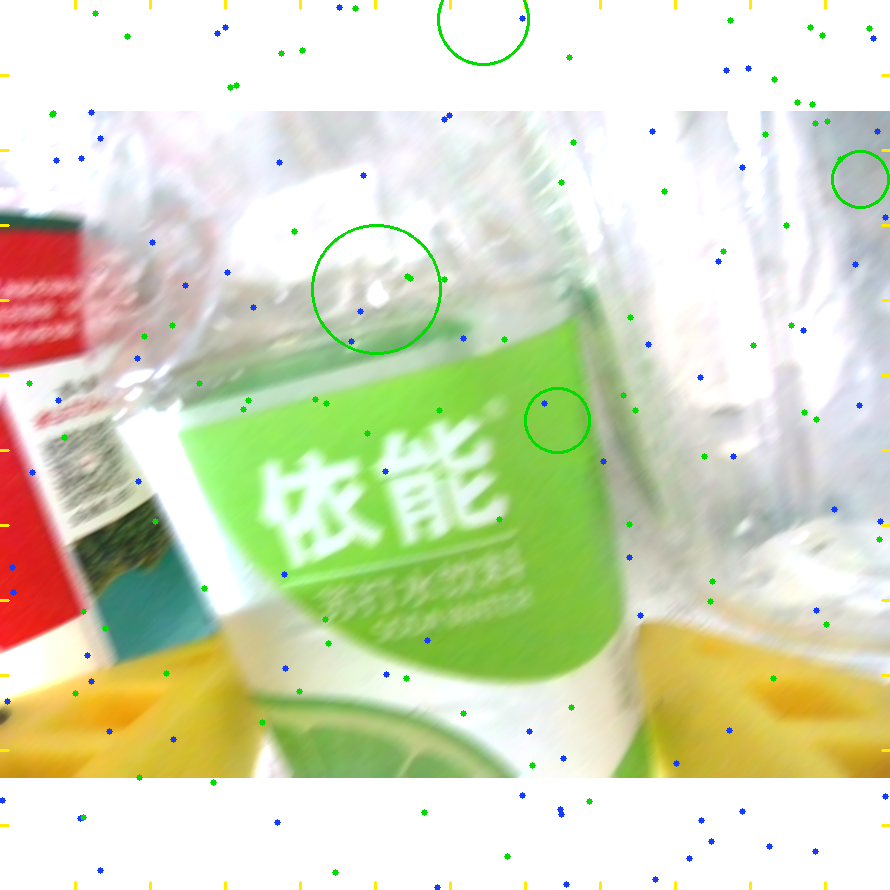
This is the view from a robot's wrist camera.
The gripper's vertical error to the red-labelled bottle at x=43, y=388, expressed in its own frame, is 50 mm up.
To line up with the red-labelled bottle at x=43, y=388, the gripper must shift left.
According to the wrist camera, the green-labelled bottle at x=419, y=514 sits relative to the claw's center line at 41 mm up.
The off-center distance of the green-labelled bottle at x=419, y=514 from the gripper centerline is 4 mm left.
